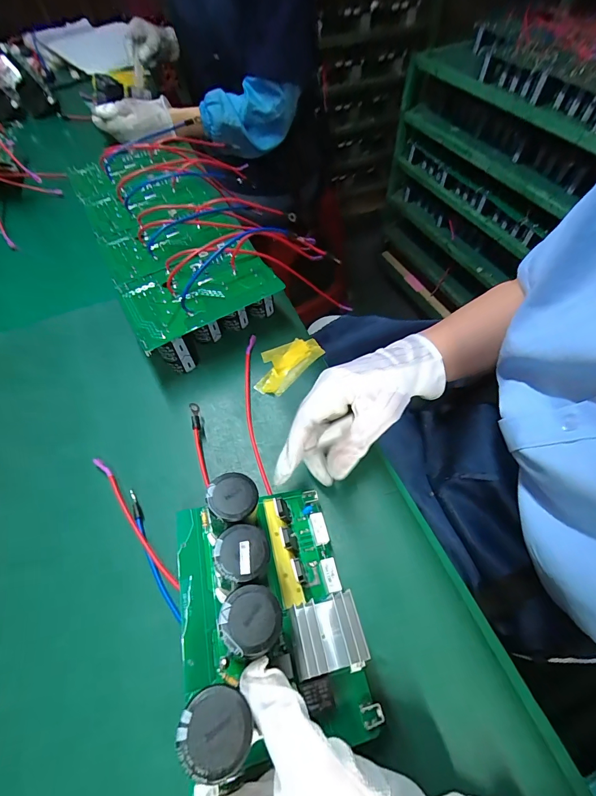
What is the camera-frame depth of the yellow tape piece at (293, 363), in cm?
39.8
